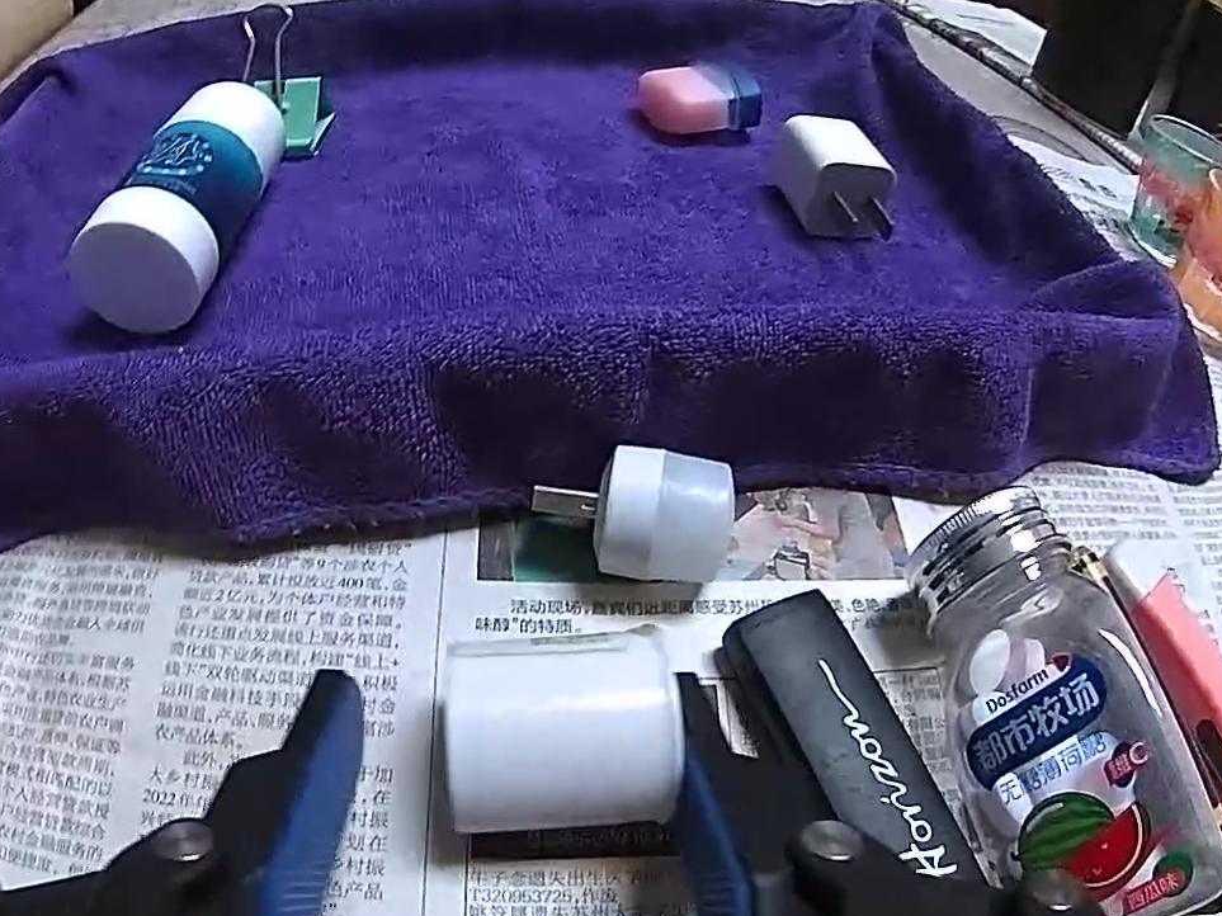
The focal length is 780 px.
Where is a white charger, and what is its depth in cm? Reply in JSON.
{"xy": [838, 183], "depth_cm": 18.6}
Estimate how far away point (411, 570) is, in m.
0.139
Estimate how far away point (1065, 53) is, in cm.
28.9
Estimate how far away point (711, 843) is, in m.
0.082
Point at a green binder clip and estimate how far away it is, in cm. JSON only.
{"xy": [302, 102], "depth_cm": 21.8}
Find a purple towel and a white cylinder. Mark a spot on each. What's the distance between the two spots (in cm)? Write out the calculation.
Purple towel: at (500, 279), depth ~ 18.4 cm
White cylinder: at (556, 732), depth ~ 9.8 cm
Gap in the image plane ~ 8.3 cm
Depth gap = 18.4 - 9.8 = 8.6 cm
Distance = sqrt(gap in the image plane**2 + depth gap**2) = sqrt(8.3**2 + 8.6**2) = 12.0 cm
